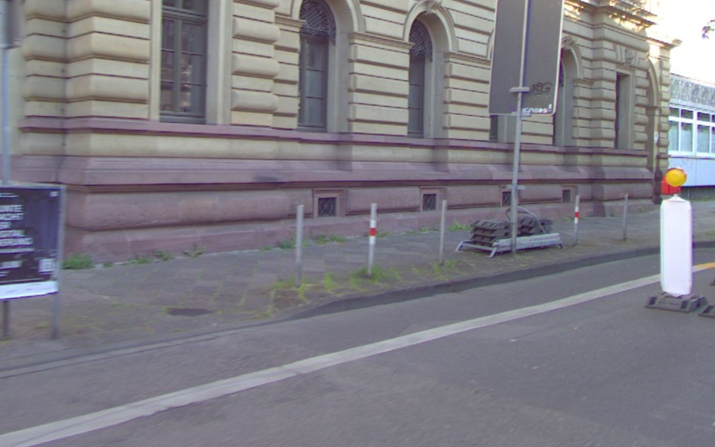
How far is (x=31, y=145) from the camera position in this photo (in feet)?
28.1

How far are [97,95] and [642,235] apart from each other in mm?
11723

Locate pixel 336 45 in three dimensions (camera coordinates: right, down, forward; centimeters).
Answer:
(-40, -322, 1283)

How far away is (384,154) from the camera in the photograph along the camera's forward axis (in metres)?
13.4

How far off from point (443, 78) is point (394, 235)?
4237mm

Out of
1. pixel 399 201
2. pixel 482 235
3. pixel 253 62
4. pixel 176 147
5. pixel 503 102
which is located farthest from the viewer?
pixel 399 201

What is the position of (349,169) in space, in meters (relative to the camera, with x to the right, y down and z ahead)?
(-0.16, -0.94, 12.54)

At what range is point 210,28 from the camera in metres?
10.1

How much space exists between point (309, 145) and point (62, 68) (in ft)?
15.6

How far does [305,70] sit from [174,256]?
4833 millimetres

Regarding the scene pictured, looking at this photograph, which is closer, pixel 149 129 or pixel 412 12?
pixel 149 129

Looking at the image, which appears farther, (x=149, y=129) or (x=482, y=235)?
(x=482, y=235)

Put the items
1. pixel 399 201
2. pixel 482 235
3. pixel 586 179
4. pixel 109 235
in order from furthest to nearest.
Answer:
pixel 586 179 → pixel 399 201 → pixel 482 235 → pixel 109 235

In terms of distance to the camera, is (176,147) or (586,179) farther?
(586,179)

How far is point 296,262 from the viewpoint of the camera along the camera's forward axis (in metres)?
9.34

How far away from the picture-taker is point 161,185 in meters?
9.23

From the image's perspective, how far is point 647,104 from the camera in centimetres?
2231

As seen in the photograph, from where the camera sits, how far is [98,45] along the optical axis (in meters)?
8.37

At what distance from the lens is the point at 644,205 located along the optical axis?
21826mm

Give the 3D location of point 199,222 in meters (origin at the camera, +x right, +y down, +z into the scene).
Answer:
(-2.28, -0.01, 9.77)

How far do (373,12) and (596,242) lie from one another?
228 inches

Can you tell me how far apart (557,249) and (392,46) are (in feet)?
15.5

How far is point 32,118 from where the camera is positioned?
27.9 feet
